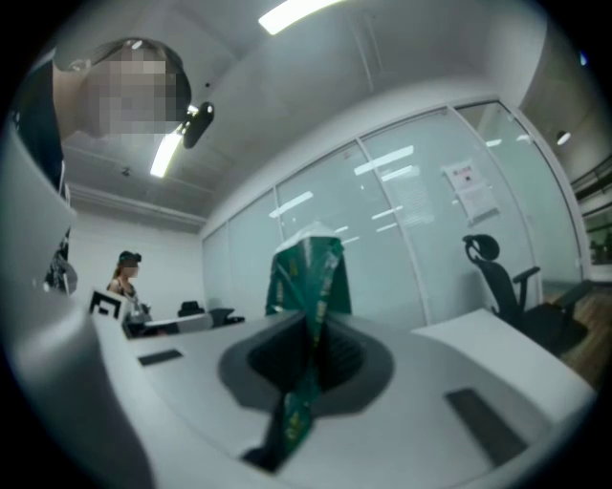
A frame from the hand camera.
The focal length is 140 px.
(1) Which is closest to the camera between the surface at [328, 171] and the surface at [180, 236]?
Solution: The closer one is the surface at [328, 171].
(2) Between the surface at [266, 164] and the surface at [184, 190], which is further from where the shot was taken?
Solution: the surface at [184, 190]
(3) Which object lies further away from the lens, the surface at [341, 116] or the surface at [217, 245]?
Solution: My answer is the surface at [217, 245].
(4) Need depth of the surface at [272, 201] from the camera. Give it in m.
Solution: Depth: 1.69 m.
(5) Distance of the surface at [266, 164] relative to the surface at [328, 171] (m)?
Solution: It comes to 1.05 m.
